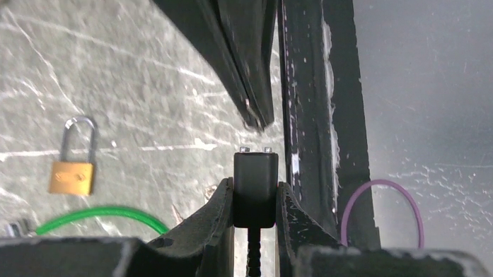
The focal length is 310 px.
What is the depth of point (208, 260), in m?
0.06
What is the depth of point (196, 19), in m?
0.10
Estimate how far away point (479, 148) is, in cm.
48.1
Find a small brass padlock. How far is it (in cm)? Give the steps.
Pixel: (70, 173)
Edges: (69, 193), (77, 117)
Apparent size = sqrt((77 - 69)**2 + (193 - 117)**2) = 76 px
Real size ~ 11.5 cm
Distance = focal length * real size / apparent size = 310 * 11.5 / 76 = 46.9 cm
